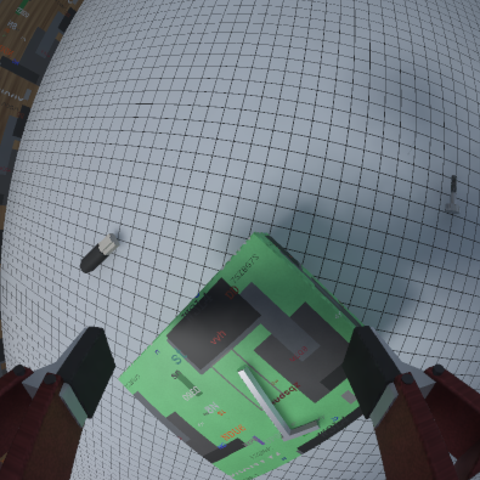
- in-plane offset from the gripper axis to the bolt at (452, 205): right 15.3 cm, up 5.4 cm
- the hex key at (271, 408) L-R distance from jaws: right 2.2 cm
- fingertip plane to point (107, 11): 22.0 cm
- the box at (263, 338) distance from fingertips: 2.4 cm
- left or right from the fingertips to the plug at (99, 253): left
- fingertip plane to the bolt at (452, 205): 5.5 cm
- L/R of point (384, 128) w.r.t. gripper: right
